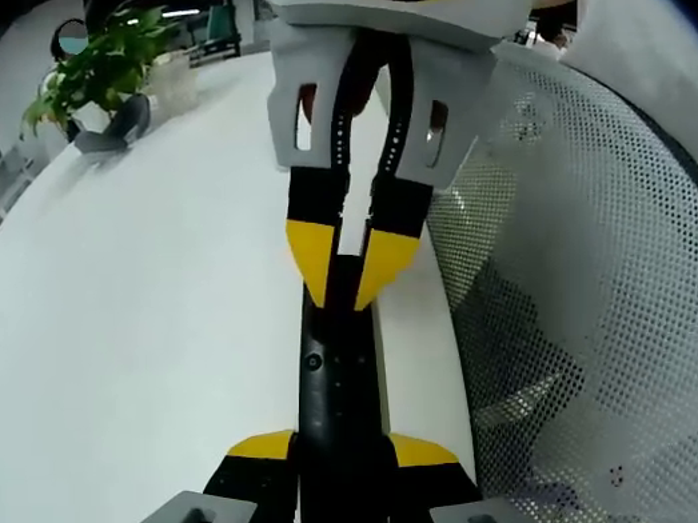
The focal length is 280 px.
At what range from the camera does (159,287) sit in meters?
0.169

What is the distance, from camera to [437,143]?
9.9 cm

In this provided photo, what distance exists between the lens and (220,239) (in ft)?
0.649

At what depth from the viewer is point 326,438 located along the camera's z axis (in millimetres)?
102

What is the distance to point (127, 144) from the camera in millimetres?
353

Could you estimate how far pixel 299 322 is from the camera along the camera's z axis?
0.154 metres

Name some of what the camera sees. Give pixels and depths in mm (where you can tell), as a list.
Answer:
- black remote control (338, 418): 108 mm
- white bench (130, 351): 136 mm
- potted plant (104, 64)

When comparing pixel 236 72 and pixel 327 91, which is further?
pixel 236 72

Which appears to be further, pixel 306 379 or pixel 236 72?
pixel 236 72

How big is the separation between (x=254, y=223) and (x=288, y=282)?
2.61 inches

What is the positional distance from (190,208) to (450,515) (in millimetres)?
272

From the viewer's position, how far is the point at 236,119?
0.368 m

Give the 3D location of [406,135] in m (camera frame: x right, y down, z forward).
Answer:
(0.021, -0.048, 0.097)

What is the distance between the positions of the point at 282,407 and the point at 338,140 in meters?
0.123

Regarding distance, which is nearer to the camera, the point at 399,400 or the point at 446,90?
the point at 446,90

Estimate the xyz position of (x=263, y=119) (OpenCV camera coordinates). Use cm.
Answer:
(-12.0, -20.7, 35.6)

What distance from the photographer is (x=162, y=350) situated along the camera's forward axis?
139 millimetres

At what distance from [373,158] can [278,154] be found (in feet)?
0.626
